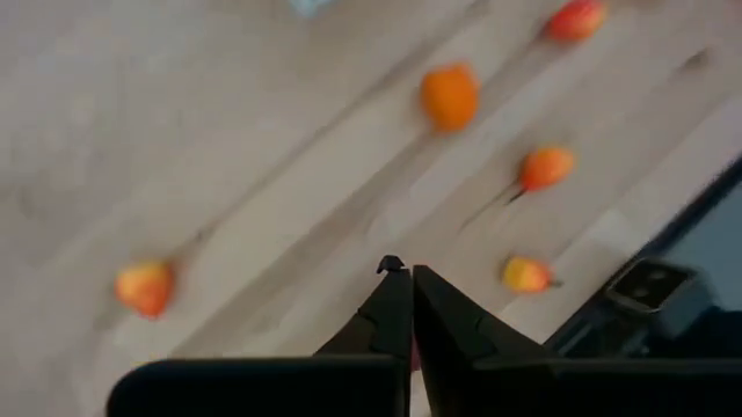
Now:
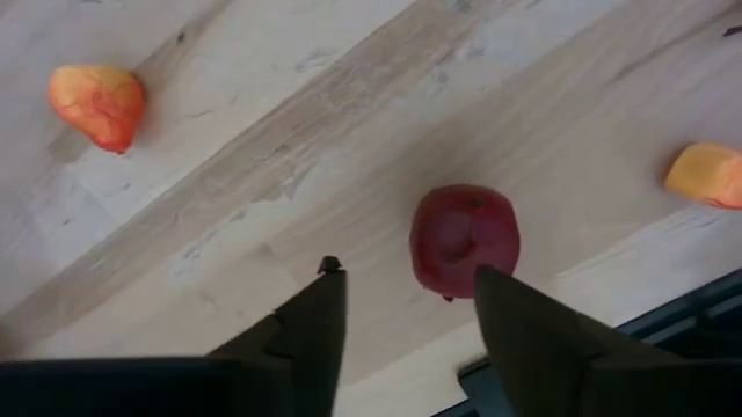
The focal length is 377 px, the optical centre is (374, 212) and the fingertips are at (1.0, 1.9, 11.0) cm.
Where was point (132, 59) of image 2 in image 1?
[163, 253]
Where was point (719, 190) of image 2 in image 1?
[526, 282]
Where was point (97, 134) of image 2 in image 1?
[143, 306]
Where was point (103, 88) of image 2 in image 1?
[152, 278]
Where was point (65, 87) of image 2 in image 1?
[127, 282]
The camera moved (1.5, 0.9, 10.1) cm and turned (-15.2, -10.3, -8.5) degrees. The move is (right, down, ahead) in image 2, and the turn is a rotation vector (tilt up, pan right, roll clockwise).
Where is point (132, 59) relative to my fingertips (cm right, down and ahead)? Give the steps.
Same point in image 1: (163, 253)
Lens distortion: small
Without the rotation = (163, 253) rotated by (15.2, 10.3, 8.5) degrees = (246, 128)
Disparity in x = 246 - 132 = 114 px
Pixels from centre = 246 - 374 = -128 px
Depth = (focal length · move right - pixels from centre · move ahead) / disparity = (377 · 1.5 - (-128) · 10.1) / 114 = (565.5 - (-1292.8)) / 114 = 1858.3 / 114 = 16.3 cm
Right of the camera ≈ -10.6 cm
Down from the camera ≈ -6.7 cm
From the fingertips = (right, down, depth) - fingertips = (-10.6, -6.7, 16.3) - (1.0, 1.9, 11.0) = (-11.6, -8.6, 5.3) cm
Between the fingers? no
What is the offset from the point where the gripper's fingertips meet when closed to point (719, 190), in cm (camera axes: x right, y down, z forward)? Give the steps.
Same point in image 1: (526, 282)
Lens distortion: small
Without the rotation = (526, 282) rotated by (15.2, 10.3, 8.5) degrees = (602, 211)
Disparity in x = 602 - 719 = -117 px
Pixels from centre = 602 - 374 = 228 px
Depth = (focal length · move right - pixels from centre · move ahead) / disparity = (377 · 1.5 - 228 · 10.1) / (-117) = (565.5 - 2302.8) / (-117) = -1737.3 / (-117) = 14.8 cm
Right of the camera ≈ 13.8 cm
Down from the camera ≈ -0.9 cm
From the fingertips = (right, down, depth) - fingertips = (13.8, -0.9, 14.8) - (1.0, 1.9, 11.0) = (12.8, -2.8, 3.8) cm
Between the fingers? no
